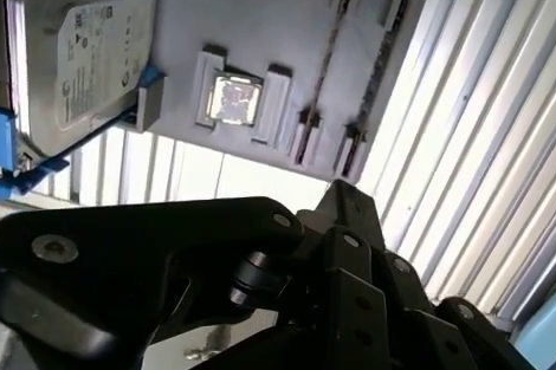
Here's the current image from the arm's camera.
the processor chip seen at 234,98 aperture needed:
34 mm.
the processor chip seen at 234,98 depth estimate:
332 mm.
